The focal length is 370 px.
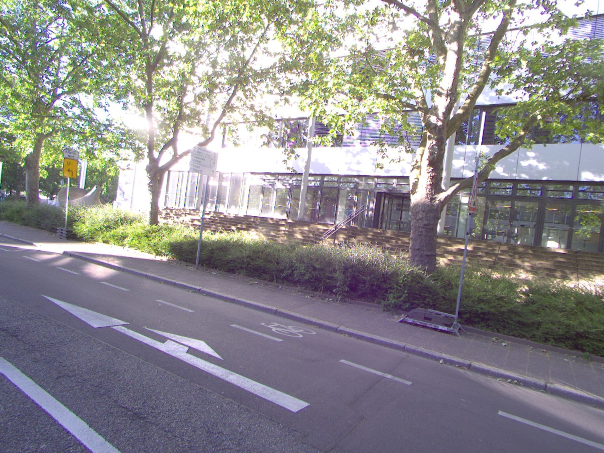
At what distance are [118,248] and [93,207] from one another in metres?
5.84

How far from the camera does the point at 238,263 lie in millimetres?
10825

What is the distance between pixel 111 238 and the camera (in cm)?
1413

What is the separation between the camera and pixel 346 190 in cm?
2452

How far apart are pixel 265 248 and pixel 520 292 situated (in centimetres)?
687

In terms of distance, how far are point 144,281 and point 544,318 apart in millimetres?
8890

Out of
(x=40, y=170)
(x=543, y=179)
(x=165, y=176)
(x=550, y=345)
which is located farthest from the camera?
(x=40, y=170)

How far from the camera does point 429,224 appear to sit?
27.9 feet

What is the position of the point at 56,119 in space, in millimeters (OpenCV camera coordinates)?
(-12371, -5194, 19114)

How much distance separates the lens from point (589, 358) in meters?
6.23

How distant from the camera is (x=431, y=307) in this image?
795cm

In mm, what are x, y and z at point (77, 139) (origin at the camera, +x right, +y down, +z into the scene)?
(-12743, -4707, 21497)

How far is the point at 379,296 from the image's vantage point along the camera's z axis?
8.44 meters

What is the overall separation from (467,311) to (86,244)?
13.6m

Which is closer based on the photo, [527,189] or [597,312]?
[597,312]

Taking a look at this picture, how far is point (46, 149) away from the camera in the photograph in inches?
821

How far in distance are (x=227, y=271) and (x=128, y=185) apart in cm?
2939

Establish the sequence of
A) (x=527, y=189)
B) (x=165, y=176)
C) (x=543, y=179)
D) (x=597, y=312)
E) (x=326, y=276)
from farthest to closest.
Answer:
(x=527, y=189) > (x=543, y=179) > (x=165, y=176) > (x=326, y=276) > (x=597, y=312)

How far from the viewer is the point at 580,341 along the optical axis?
6.47 m

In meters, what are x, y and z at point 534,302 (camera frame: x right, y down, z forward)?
(4.95, 1.55, 7.79)

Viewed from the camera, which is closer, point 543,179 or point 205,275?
point 205,275

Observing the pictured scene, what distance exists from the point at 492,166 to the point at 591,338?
411 centimetres

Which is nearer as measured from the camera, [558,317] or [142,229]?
[558,317]
